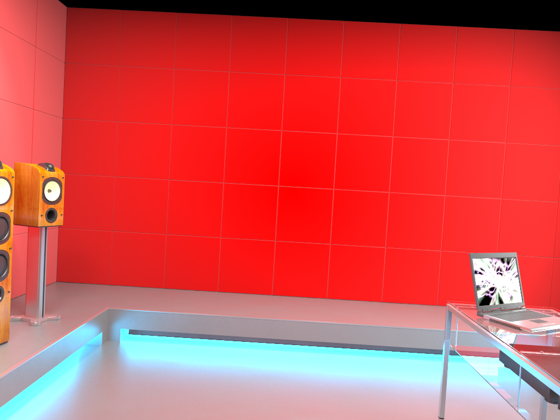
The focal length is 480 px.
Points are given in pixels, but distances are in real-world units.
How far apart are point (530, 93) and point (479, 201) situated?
1051 mm

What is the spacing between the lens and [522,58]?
4.29m

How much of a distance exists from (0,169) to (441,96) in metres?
3.49

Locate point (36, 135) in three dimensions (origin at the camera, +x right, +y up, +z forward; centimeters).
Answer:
(-200, 61, 399)

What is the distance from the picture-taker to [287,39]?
4332mm

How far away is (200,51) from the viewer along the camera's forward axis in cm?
436

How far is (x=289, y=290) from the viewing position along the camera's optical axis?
4426mm

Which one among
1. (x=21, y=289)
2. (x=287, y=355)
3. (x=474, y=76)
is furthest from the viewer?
(x=474, y=76)

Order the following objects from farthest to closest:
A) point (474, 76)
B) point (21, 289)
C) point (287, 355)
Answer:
point (474, 76), point (21, 289), point (287, 355)

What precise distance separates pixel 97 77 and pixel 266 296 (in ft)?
8.21

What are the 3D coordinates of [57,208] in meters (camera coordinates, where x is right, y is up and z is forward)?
(-1.49, 0.01, 3.24)

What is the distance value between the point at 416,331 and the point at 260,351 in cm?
117

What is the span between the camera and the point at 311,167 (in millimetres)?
4375

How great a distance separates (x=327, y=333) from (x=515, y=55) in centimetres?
294

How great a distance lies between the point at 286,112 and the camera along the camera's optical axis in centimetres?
436

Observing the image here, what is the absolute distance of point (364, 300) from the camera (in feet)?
14.5

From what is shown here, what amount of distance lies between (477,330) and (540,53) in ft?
10.6

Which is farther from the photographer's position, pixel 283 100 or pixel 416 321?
pixel 283 100

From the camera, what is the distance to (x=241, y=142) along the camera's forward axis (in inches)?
173

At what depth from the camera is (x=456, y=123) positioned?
4.32 metres

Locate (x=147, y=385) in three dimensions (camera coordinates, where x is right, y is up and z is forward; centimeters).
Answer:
(-80, -105, 292)

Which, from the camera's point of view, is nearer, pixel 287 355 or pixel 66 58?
pixel 287 355

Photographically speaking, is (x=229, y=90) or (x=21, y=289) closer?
(x=21, y=289)
